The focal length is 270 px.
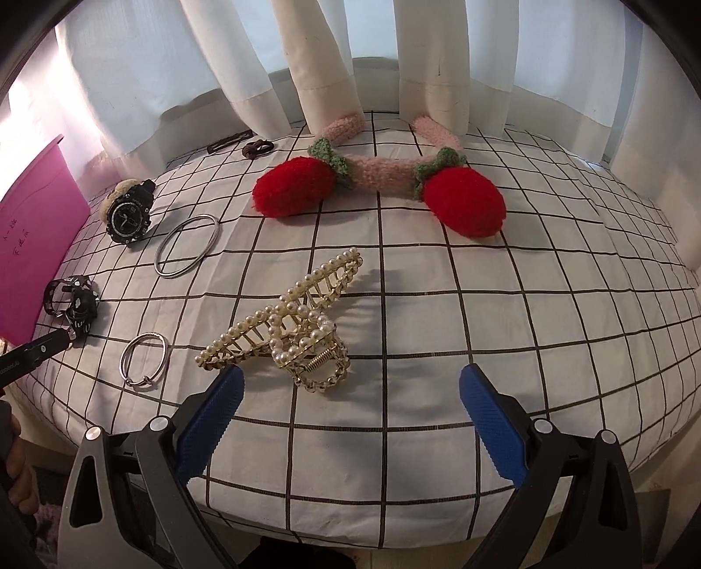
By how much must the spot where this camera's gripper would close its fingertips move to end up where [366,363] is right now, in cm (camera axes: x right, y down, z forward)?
(0.6, -0.2, 1.2)

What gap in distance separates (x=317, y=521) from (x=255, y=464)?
1.75 inches

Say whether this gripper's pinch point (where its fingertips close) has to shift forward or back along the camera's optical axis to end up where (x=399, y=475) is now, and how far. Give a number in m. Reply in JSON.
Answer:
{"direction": "back", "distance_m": 0.021}

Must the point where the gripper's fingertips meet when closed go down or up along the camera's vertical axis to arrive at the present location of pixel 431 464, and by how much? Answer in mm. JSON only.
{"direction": "down", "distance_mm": 45}

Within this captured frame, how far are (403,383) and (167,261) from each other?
8.58 inches

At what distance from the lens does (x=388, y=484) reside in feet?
0.350

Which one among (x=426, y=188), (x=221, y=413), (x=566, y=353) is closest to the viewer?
(x=221, y=413)

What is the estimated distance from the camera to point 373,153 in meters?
0.251

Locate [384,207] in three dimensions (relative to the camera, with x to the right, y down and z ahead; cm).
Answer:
(2.5, -7.1, 20.3)

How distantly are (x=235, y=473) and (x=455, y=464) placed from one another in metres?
0.114

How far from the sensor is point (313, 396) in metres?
0.134

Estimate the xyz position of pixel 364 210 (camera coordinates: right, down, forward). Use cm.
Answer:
(0.9, -6.9, 20.3)

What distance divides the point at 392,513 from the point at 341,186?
238mm

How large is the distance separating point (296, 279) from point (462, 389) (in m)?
0.120

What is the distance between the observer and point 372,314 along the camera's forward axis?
15.6 centimetres

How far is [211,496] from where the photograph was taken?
0.340 ft

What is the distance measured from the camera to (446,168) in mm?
180

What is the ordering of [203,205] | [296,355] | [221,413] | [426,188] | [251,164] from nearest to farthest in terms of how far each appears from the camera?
[221,413]
[296,355]
[426,188]
[203,205]
[251,164]

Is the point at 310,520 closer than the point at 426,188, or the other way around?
the point at 310,520

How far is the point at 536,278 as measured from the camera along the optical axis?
0.158 m

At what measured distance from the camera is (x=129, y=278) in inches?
7.73

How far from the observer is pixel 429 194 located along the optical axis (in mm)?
182

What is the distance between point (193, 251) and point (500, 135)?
37.7cm

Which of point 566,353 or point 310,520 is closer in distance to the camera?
point 310,520

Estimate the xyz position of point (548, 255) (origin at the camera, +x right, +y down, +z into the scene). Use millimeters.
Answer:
(152, -33, 167)

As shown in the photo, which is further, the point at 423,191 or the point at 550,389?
the point at 423,191

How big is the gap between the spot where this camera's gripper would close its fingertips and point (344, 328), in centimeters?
3.1
